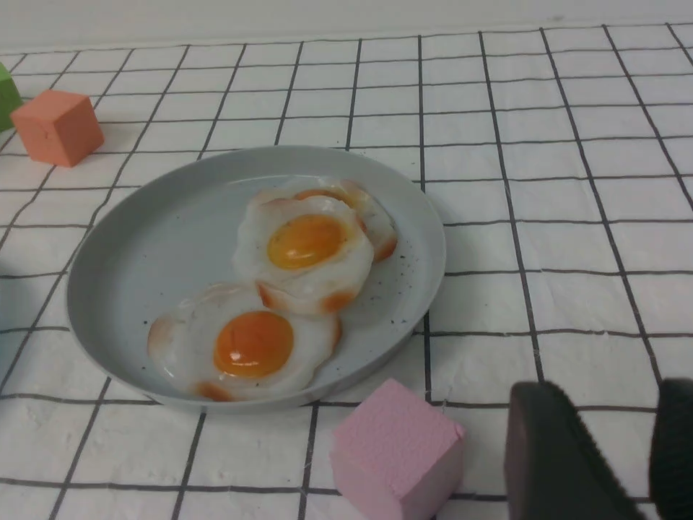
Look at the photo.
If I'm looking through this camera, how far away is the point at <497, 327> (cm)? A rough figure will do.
30
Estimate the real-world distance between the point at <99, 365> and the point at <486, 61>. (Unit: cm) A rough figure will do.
36
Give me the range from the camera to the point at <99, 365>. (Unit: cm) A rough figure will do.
28
